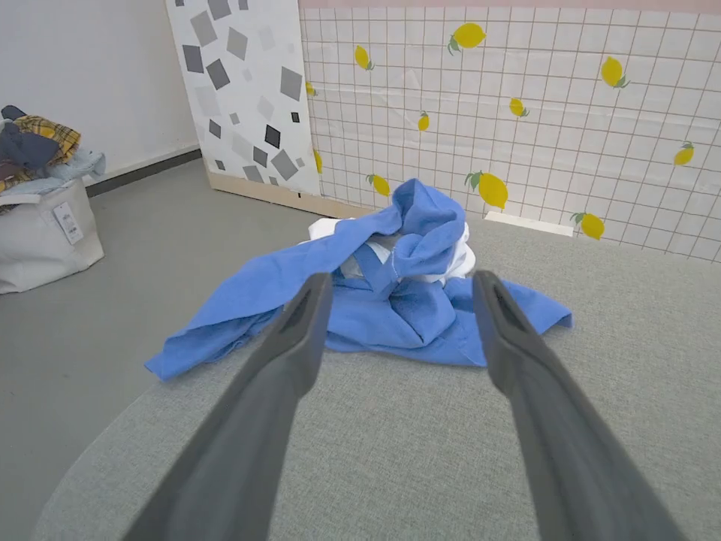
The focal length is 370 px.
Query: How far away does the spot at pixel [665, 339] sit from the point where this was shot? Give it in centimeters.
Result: Maybe 28.0 cm.
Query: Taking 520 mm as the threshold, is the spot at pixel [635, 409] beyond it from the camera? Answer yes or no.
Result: no
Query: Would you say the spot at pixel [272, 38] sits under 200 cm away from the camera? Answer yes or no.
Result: yes
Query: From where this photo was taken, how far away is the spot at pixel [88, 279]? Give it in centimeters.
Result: 111.2 cm, roughly.
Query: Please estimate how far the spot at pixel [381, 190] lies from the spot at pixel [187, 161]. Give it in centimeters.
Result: Roughly 128.0 cm.
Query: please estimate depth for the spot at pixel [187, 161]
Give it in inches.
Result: 76.0 in.
